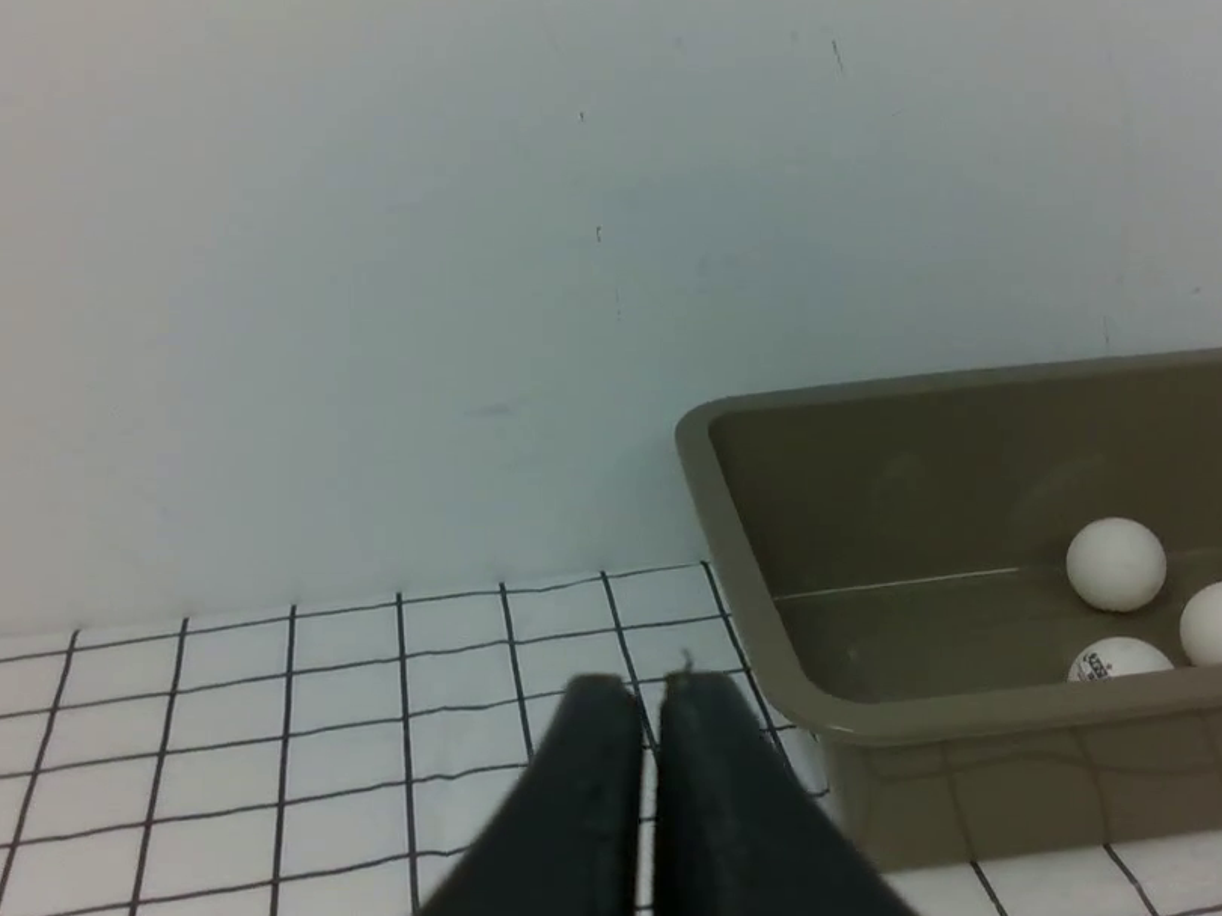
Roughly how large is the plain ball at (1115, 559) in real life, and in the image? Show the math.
Actual span ≈ 4.0 cm
Edge pixels: (1115, 519), (1115, 610)
Span in pixels = 610 - 519 = 91 px
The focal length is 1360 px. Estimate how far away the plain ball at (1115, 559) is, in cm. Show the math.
Distance = focal length × actual span / span in pixels = 1360 × 4.0 / 91 = 59.8 cm
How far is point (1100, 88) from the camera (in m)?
0.577
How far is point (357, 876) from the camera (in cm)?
47.9
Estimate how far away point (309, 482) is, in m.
0.603
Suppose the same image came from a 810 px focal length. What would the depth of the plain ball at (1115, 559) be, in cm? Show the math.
Distance = focal length × actual span / span in pixels = 810 × 4.0 / 91 = 35.6 cm
